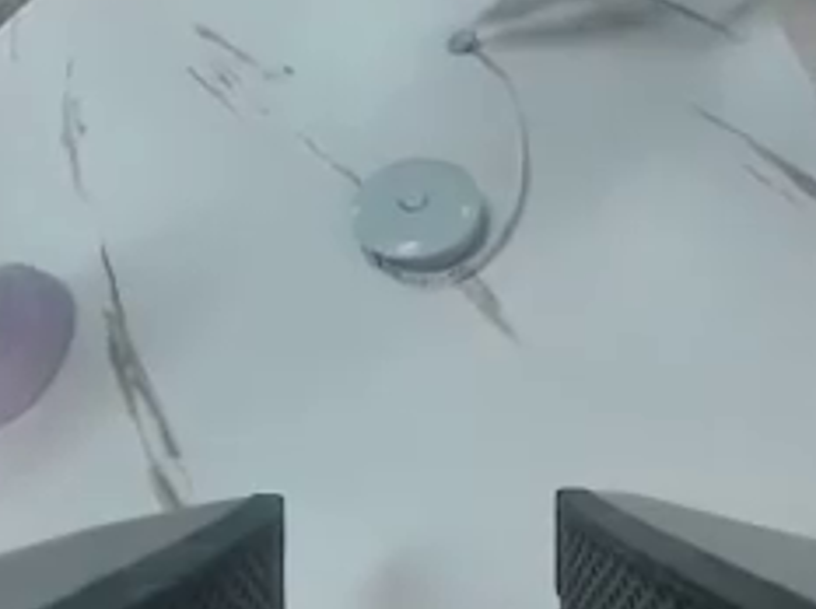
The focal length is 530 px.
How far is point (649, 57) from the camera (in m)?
0.26
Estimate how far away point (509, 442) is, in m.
0.15
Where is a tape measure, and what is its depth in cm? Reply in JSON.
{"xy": [418, 215], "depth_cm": 21.2}
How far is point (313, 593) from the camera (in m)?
0.13
